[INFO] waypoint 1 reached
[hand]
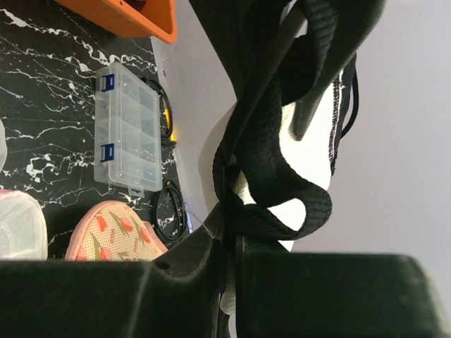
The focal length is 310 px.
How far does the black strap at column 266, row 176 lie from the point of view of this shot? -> 9.9 cm
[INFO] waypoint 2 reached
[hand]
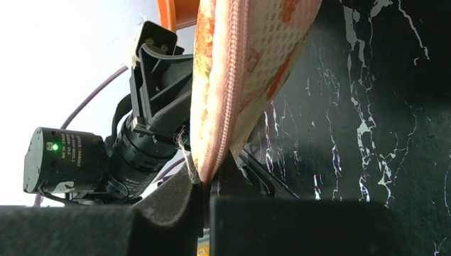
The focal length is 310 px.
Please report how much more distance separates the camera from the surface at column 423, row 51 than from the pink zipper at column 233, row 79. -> 6.4 cm
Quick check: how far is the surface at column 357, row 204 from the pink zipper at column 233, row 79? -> 6.5 cm
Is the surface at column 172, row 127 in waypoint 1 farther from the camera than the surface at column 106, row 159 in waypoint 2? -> yes
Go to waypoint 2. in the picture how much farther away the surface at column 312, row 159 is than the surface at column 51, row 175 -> 4.7 cm
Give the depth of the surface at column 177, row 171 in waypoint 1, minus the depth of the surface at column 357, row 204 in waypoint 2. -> 73.3 cm
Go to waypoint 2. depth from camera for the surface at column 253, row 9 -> 8.9 cm
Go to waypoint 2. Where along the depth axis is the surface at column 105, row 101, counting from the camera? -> 74.4 cm
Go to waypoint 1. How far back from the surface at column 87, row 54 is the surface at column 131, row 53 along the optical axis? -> 12.9 cm
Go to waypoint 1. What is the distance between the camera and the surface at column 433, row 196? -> 61.4 cm
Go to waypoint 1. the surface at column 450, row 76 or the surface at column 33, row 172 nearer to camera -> the surface at column 33, row 172
